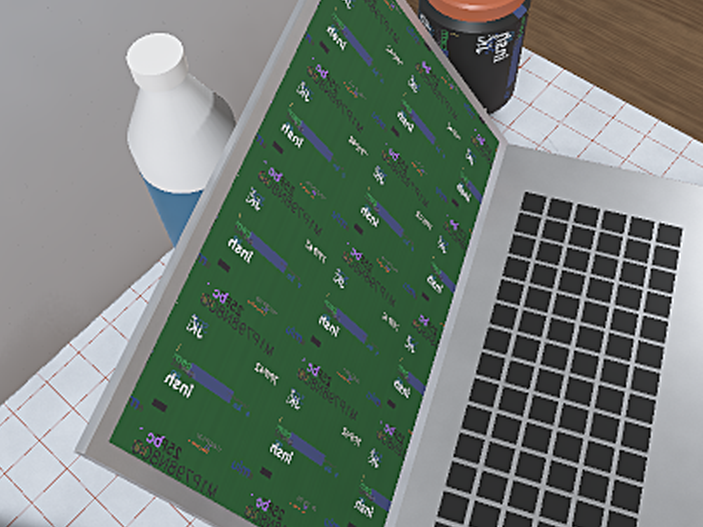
> What's the distance to point <218, 294> from the camera position? A rough figure will do.
Around 40 cm.
> Work out how far the jar at <478, 13> is from the camera's viewpoint. A rough figure will do.
Estimated at 56 cm.
> How far is the laptop at <484, 367> from the jar at <478, 13>? A rough figure will do.
Roughly 24 cm in a straight line.
> Less than 20 cm between the lens and point <112, 355>? (yes/no)
No
> From the camera, how far is the laptop at <484, 367>? A rough figure will do.
Maybe 54 cm.
> What's the as-the-crow-flies distance from point <220, 372> to point <370, 112>? A rough figure will do.
It comes to 19 cm.
> Say the depth of point <370, 112>. A rough figure will do.
It's about 50 cm away.
